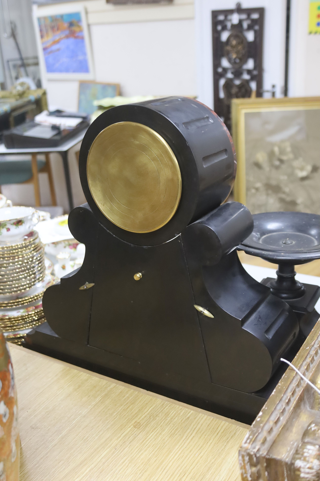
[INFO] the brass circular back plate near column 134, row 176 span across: 149 millimetres
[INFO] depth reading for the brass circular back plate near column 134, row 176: 900 millimetres
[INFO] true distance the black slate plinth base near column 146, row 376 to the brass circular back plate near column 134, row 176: 280 millimetres
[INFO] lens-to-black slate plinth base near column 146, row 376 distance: 957 millimetres
